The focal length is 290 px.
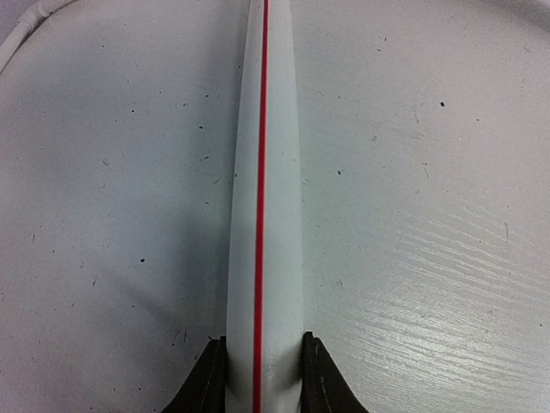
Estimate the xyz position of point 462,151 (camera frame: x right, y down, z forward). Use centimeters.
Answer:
(8.9, -2.3, 11.2)

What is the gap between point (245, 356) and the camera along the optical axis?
0.084 metres

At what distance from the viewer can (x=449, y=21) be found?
5.73 inches

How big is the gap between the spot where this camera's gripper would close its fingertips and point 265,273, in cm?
2.8

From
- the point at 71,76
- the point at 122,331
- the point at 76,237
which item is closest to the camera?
the point at 122,331

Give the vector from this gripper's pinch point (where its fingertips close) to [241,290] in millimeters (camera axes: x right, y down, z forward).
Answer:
(-9, -22, 2)

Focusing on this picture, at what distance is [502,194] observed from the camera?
101mm

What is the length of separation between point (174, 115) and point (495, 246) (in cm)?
16.6

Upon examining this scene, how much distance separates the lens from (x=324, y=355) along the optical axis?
0.267 feet

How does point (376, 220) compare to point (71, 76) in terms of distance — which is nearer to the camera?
point (376, 220)

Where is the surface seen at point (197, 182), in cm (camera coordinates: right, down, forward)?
(-3.1, -0.8, 12.8)

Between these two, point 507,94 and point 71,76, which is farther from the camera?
point 71,76

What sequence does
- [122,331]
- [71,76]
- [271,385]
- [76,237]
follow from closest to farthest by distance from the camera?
1. [271,385]
2. [122,331]
3. [76,237]
4. [71,76]

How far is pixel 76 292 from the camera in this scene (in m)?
0.118

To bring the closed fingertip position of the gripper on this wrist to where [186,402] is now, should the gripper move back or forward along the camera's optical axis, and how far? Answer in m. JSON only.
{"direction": "back", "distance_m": 0.034}

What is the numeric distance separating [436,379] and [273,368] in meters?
0.062

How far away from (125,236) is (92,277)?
0.027 meters

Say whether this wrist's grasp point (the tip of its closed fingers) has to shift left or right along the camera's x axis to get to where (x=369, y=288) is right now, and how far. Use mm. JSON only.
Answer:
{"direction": "right", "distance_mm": 37}

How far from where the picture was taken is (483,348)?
3.20 inches

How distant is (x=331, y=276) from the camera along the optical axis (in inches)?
4.08

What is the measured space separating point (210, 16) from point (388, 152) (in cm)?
15.9

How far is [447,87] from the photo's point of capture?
4.97 inches

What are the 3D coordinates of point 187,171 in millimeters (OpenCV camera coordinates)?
(-37, -14, 132)

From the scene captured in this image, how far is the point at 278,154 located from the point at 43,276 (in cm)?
14.2

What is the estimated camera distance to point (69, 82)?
0.189 meters

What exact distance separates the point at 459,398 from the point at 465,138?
0.368ft

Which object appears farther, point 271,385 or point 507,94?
point 507,94
